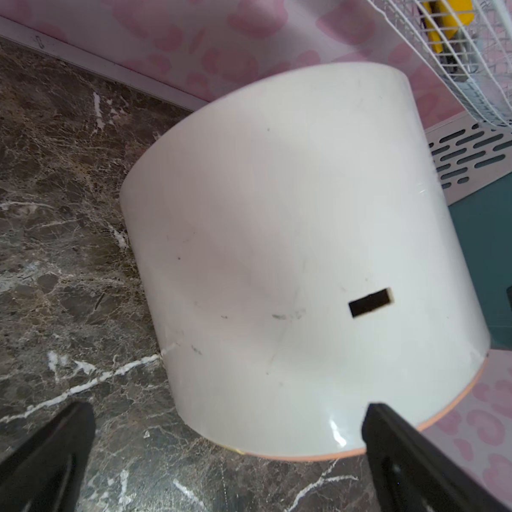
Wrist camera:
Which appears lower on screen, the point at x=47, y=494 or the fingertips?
the point at x=47, y=494

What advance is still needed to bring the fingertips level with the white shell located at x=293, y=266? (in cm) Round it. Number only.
6

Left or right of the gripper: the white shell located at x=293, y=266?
right

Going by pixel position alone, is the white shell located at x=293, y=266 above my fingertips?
yes

